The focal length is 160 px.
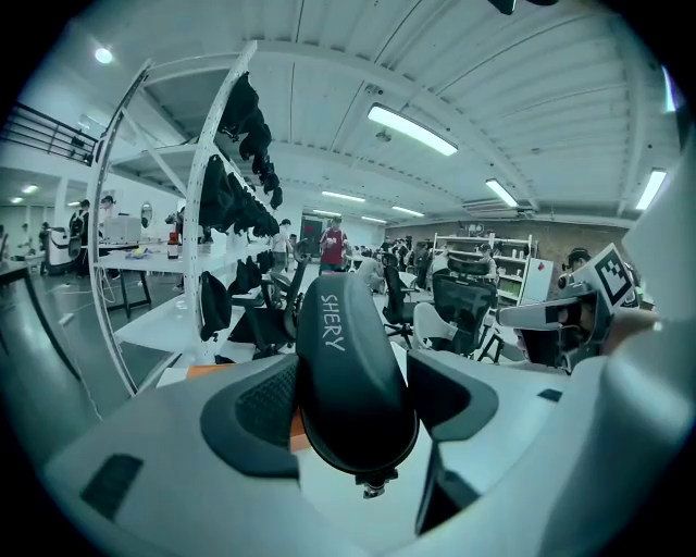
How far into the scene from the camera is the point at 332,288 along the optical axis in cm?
12.5

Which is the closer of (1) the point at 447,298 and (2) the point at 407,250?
(1) the point at 447,298

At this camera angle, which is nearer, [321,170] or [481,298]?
[481,298]

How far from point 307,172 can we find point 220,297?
3.978 metres

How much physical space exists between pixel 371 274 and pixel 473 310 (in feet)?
9.609

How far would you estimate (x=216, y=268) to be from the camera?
1.942 feet

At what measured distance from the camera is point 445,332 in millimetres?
1167

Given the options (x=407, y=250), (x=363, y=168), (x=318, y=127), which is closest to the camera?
(x=318, y=127)

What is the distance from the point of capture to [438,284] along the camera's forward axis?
4.313 feet

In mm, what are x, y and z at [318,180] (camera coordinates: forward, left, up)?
(3964, 855, 2557)

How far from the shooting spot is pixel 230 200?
49.7cm

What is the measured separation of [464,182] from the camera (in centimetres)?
280.7

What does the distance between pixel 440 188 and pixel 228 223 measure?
176.59 inches

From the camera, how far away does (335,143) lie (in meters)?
2.324

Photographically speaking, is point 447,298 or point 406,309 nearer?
point 447,298

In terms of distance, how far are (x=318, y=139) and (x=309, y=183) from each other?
82.09 inches

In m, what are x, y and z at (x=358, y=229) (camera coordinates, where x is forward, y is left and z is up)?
(5.157, -0.260, 1.516)

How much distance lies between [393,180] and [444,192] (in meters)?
1.568

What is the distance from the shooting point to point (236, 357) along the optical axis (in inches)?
45.32

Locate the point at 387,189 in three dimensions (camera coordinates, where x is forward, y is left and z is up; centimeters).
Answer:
(415.0, -102.7, 237.1)

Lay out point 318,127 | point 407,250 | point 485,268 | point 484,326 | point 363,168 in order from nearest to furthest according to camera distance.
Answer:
point 485,268 → point 484,326 → point 318,127 → point 363,168 → point 407,250

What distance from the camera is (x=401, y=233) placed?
5.778 metres

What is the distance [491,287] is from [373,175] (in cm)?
345.7
